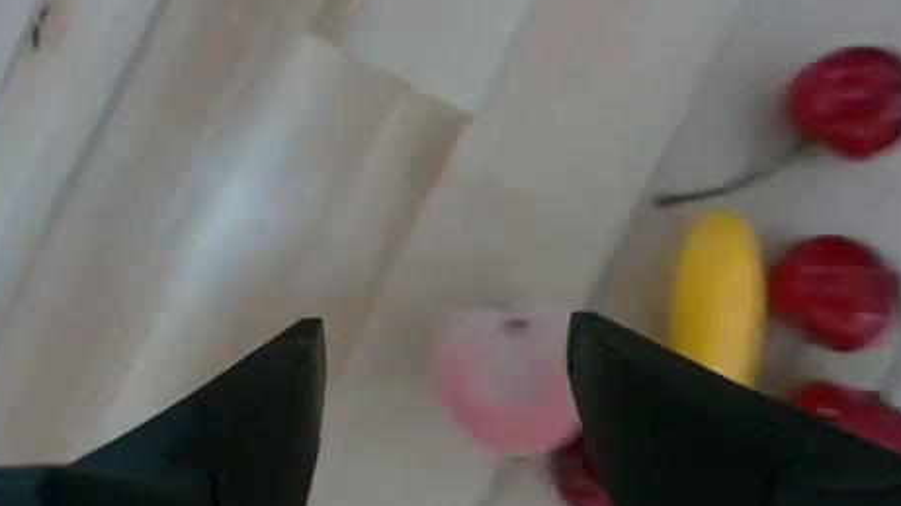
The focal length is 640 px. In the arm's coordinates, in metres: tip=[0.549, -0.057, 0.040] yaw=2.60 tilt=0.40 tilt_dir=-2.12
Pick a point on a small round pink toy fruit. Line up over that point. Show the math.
Small round pink toy fruit: at (507, 379)
Where the gripper would land: (428, 323)
Error right in the picture: about 0.013 m
Error up in the picture: about -0.008 m
Picture right, in the arm's axes = (cos(yaw), sin(yaw)) = (cos(2.60), sin(2.60)) = (-0.857, 0.516)
Picture up, in the arm's axes = (-sin(yaw), cos(yaw)) = (-0.516, -0.857)
Move = error right * picture right + error up * picture up = 0.013 * (-0.857, 0.516) + (-0.008) * (-0.516, -0.857) = (-0.007, 0.014) m
Target = tip + move = (0.549, -0.057) + (-0.007, 0.014) = (0.542, -0.043) m
Distance to move = sqrt((-0.007)^2 + 0.014^2) = 0.016 m
Already lined up (within 0.02 m)? 0.016 < 0.02, so yes
